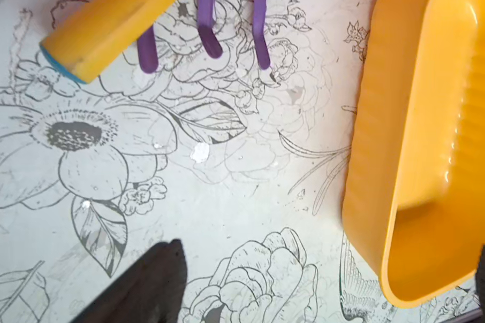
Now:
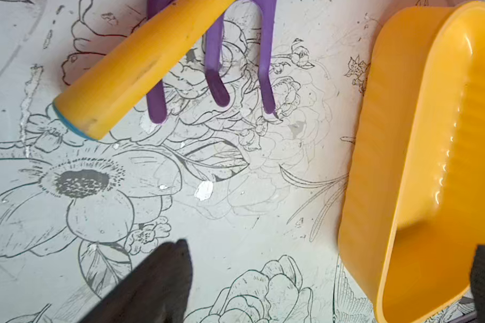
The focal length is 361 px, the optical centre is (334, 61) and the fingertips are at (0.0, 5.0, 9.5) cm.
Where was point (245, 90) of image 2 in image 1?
[240, 49]
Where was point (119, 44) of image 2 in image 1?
out of view
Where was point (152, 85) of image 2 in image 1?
[141, 30]
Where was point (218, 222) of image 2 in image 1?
[216, 187]
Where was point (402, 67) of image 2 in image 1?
[401, 28]
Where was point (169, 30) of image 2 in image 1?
out of view
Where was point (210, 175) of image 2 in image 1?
[206, 137]
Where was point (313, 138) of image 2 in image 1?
[313, 105]
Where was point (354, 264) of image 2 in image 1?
[361, 242]
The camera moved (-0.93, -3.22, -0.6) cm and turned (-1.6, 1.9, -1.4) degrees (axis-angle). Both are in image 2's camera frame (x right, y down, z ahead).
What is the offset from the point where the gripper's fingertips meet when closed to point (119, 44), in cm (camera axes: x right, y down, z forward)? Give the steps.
Match in image 1: out of view, so can't triangulate
Estimated depth ≈ 17.0 cm
Right of the camera = (x − centre x) × depth / focal length = (119 − 334) × 17.0 / 361 = -10.1 cm
Down from the camera = (y − centre y) × depth / focal length = (44 − 61) × 17.0 / 361 = -0.8 cm
Offset = (right, down, depth) − fingertips = (-10.1, -0.8, 17.0) − (0.0, 5.0, 9.5) = (-10.1, -5.8, 7.5) cm
If I closed now, would that point be between the fingertips? no
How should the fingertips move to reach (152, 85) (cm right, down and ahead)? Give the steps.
Match in image 1: (141, 30)
Lens distortion: small
Without the rotation = (141, 30) rotated by (1.6, -1.9, 1.4) degrees = (126, 14)
Shift in y = 14 − 85 = -71 px
Pixels from centre = 14 − 61 = -47 px
Depth = (focal length × move down − pixels from centre × move ahead) / shift = (361 × (-3.22) − (-47) × (-0.6)) / (-71) = (-1162.42 − 28.2) / (-71) = -1190.62 / (-71) = 16.8 cm
Right of the camera = (x − centre x) × depth / focal length = (152 − 334) × 16.8 / 361 = -8.5 cm
Down from the camera = (y − centre y) × depth / focal length = (85 − 61) × 16.8 / 361 = 1.1 cm
Offset = (right, down, depth) − fingertips = (-8.5, 1.1, 16.8) − (0.0, 5.0, 9.5) = (-8.5, -3.9, 7.3) cm
If I closed now, would that point be between the fingertips? no
